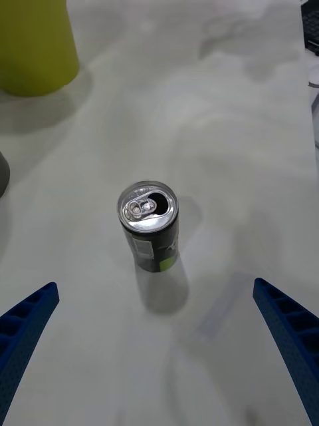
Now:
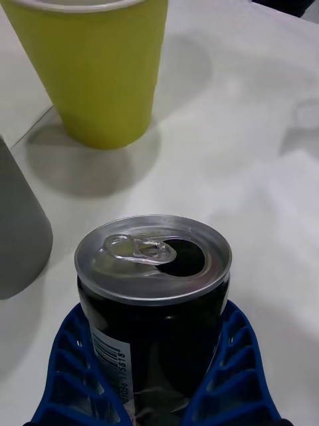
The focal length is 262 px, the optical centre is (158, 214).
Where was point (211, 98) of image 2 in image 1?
[130, 38]
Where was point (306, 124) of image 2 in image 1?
[217, 34]
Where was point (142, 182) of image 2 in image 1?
[82, 108]
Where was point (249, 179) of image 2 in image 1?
[178, 81]
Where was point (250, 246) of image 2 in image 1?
[191, 125]
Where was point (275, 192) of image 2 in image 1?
[203, 84]
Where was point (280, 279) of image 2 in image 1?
[226, 140]
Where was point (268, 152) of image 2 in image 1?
[189, 60]
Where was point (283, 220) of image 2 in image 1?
[216, 100]
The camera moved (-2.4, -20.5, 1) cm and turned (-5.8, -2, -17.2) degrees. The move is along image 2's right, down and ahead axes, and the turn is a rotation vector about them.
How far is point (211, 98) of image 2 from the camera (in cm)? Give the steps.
Match in image 1: (130, 38)
Lens distortion: small
Without the rotation = (130, 38) rotated by (5.8, 2, 17.2) degrees = (199, -2)
Shift in y = -2 - 98 = -100 px
Pixels from centre = -2 - 214 = -216 px
Depth = (focal length * move down - pixels from centre * move ahead) / shift = (262 * (-20.5) - (-216) * 1) / (-100) = (-5371 - (-216)) / (-100) = -5155 / (-100) = 51.5 cm
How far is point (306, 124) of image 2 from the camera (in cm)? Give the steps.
Match in image 1: (217, 34)
Lens distortion: small
Without the rotation = (217, 34) rotated by (5.8, 2, 17.2) degrees = (291, 20)
Shift in y = 20 - 124 = -104 px
Pixels from centre = 20 - 214 = -194 px
Depth = (focal length * move down - pixels from centre * move ahead) / shift = (262 * (-20.5) - (-194) * 1) / (-104) = (-5371 - (-194)) / (-104) = -5177 / (-104) = 49.8 cm
